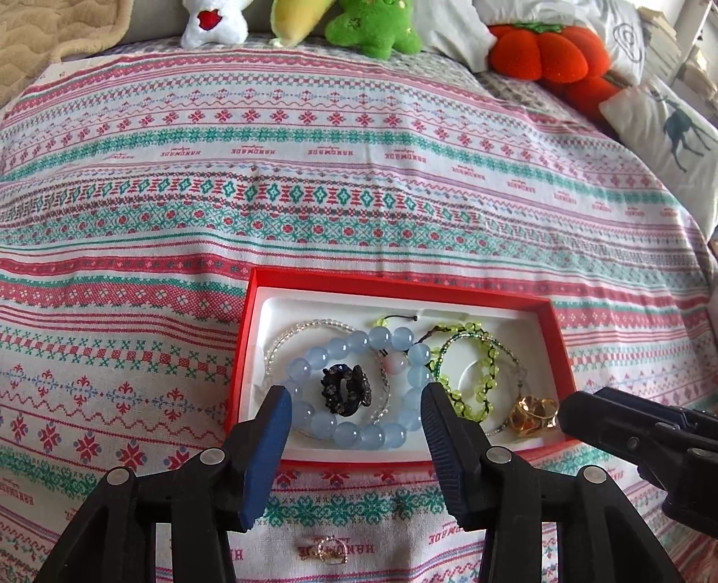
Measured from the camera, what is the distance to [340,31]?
36.9 centimetres

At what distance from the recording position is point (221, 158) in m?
0.273

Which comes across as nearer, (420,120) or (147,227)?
(147,227)

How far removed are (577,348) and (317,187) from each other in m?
0.287

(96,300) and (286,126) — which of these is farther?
(286,126)

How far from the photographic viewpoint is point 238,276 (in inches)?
9.00

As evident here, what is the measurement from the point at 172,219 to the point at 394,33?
43.1cm

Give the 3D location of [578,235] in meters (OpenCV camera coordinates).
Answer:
(0.290, -0.086, 0.357)

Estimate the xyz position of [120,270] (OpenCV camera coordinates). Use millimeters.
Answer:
(-182, -23, 200)

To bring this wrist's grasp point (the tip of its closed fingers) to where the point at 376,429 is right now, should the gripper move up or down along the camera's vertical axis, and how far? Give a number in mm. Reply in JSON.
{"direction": "down", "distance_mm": 31}

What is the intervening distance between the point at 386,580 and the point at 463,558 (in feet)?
0.184

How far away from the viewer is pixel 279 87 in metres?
0.318

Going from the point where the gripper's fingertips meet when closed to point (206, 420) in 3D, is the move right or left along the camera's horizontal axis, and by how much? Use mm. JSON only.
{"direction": "left", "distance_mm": 92}

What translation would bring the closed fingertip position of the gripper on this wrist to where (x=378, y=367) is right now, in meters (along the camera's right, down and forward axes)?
(0.011, 0.003, 0.050)

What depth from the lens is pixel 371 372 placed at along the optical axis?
179mm

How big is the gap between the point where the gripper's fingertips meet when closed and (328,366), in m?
0.045

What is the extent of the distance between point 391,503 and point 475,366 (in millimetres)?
100

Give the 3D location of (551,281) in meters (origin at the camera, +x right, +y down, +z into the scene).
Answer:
(0.200, -0.020, 0.298)

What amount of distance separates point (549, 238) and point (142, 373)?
418 mm

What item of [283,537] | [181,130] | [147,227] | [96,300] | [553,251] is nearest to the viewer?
[283,537]

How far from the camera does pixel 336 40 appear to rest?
0.383 metres

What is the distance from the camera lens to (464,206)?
319 mm

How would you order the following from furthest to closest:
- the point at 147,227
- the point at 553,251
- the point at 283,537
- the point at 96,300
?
the point at 553,251, the point at 147,227, the point at 96,300, the point at 283,537

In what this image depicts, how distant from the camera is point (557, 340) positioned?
19.3 cm

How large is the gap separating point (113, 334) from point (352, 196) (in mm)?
221

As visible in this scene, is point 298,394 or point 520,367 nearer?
point 298,394

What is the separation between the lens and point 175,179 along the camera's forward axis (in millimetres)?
240
